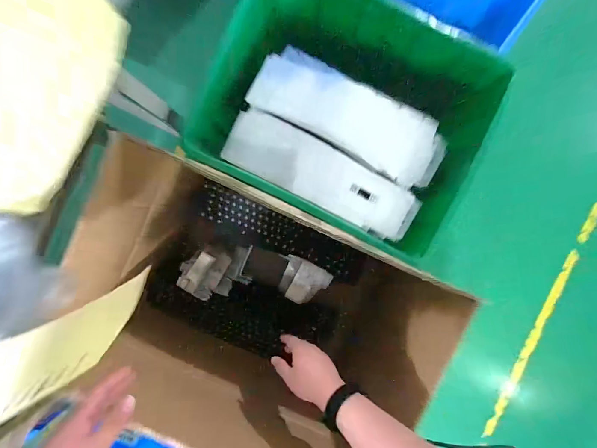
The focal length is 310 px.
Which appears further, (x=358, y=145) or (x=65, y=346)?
(x=358, y=145)

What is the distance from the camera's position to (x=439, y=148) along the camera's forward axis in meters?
0.750

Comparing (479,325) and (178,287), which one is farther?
(178,287)

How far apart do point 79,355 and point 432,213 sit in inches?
26.43

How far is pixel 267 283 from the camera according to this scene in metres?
0.902

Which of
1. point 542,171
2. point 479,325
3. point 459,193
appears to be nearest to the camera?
point 479,325

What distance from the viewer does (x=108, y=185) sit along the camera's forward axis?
494 millimetres

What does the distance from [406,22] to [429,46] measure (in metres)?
0.081

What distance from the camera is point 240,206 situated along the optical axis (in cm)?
82.7

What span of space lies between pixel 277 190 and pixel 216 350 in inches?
17.50

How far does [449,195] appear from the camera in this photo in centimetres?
68.9

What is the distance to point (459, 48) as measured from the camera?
0.659m

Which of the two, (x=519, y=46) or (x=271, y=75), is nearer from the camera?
(x=271, y=75)

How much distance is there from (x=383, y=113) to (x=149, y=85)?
0.511 metres

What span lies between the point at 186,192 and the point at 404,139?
0.546 meters

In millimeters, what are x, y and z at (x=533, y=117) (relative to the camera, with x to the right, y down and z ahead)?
(631, -286, 831)

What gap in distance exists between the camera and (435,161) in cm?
73.7

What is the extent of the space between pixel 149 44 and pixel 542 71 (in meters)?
0.957

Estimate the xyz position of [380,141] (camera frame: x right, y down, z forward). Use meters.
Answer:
(0.191, -0.191, 0.720)

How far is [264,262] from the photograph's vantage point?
910 millimetres

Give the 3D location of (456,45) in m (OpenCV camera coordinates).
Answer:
(0.338, -0.382, 0.660)

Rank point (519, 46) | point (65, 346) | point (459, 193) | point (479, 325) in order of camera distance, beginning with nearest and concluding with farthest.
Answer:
point (65, 346) < point (479, 325) < point (459, 193) < point (519, 46)

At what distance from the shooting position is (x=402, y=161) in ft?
2.367
